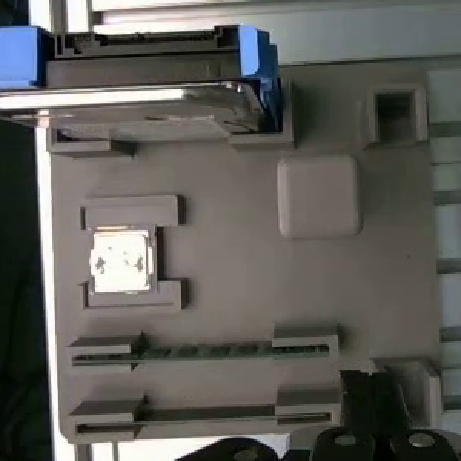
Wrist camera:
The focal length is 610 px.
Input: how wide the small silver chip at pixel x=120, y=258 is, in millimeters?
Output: About 35 mm.
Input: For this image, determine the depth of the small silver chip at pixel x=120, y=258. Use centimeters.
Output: 32.9 cm from the camera.
